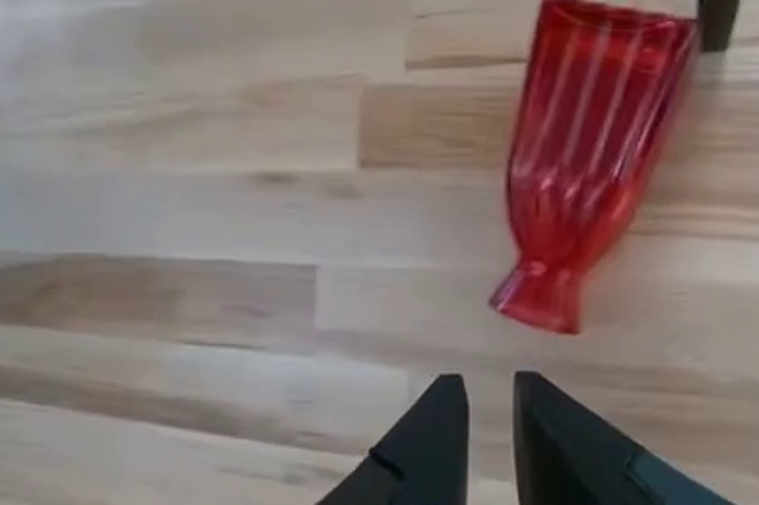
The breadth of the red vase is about 5 cm.
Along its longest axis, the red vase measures 11 cm.
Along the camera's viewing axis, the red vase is 20 cm out.
